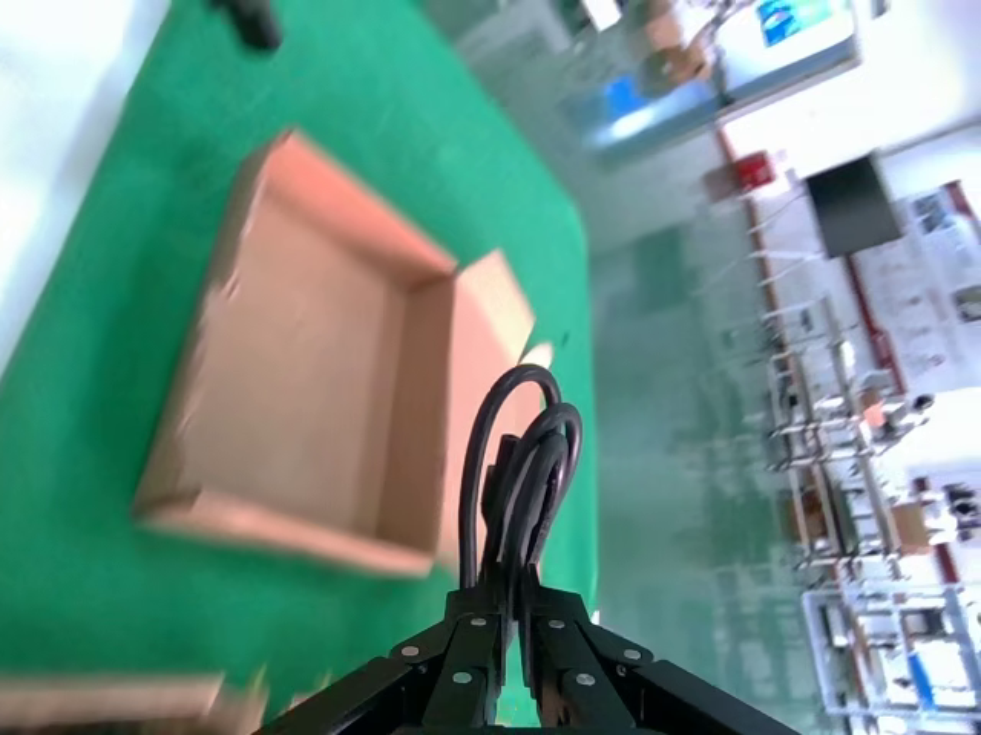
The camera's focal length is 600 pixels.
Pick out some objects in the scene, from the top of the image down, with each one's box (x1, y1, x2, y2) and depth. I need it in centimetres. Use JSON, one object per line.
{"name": "open cardboard box", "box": [136, 133, 533, 576], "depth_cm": 43.3}
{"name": "red box", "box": [734, 152, 776, 191], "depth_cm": 581.5}
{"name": "black monitor", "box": [805, 156, 903, 257], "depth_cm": 492.0}
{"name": "metal rack", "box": [763, 297, 900, 568], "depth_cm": 440.4}
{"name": "metal rack", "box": [803, 583, 981, 732], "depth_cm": 372.1}
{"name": "open cardboard box", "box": [0, 675, 267, 735], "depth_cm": 25.6}

